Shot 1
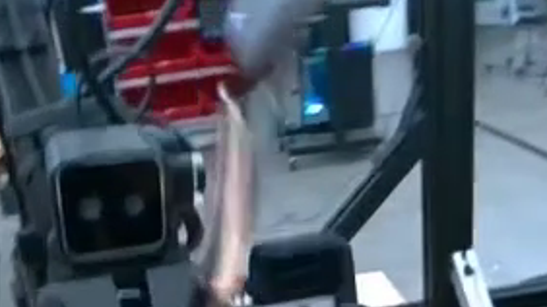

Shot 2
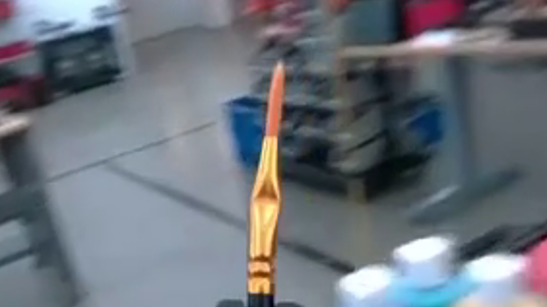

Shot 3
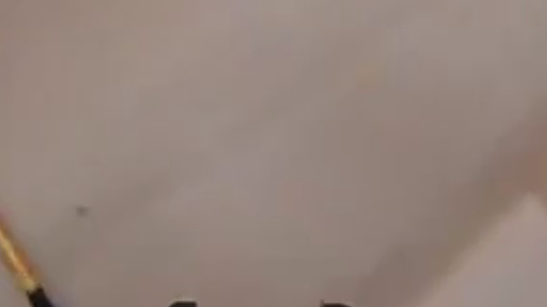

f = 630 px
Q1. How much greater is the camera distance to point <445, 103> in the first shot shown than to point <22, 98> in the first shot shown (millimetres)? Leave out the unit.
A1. 161

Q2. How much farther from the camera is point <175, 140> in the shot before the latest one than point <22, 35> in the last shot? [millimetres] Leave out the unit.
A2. 4972

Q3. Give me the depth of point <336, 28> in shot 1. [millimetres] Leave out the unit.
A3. 4241

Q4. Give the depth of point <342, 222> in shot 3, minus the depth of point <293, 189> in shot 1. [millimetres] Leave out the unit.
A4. -3530

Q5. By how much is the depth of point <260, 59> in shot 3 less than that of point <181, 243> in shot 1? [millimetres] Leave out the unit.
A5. 98

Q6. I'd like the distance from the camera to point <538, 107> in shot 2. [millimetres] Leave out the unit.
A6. 4318

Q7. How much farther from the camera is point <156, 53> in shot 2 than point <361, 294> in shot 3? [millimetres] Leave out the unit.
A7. 5435

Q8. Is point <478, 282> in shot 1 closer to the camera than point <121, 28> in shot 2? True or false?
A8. true

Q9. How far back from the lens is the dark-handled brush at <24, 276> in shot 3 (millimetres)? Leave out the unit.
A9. 140

